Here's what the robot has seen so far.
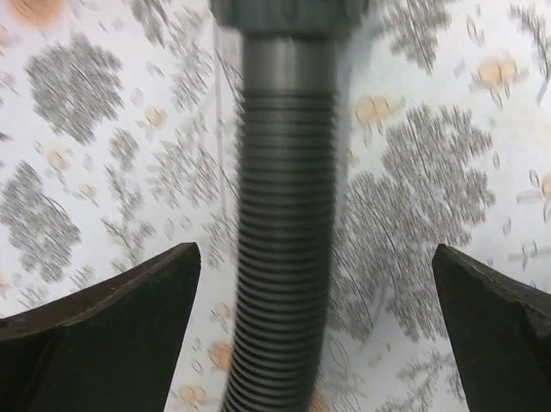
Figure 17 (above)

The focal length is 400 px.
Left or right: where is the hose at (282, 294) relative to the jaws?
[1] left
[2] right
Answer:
1
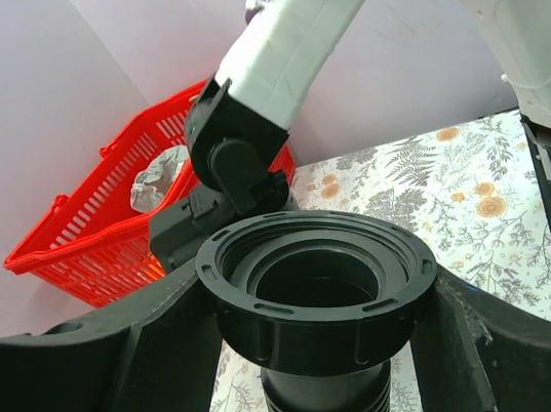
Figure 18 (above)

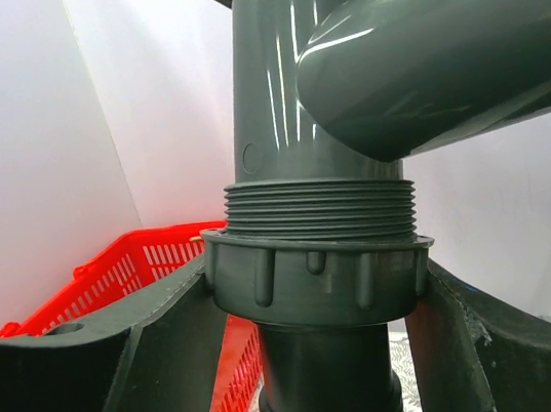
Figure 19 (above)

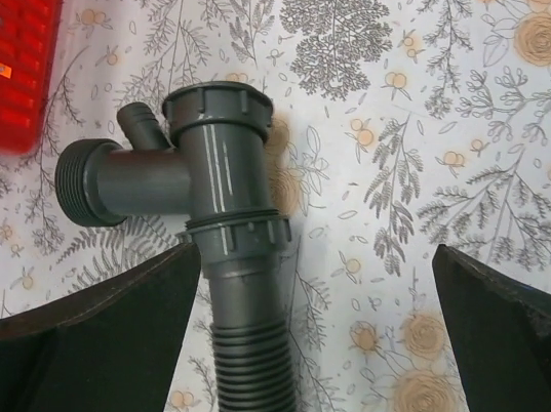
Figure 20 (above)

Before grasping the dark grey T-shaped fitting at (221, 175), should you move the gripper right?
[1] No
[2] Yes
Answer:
1
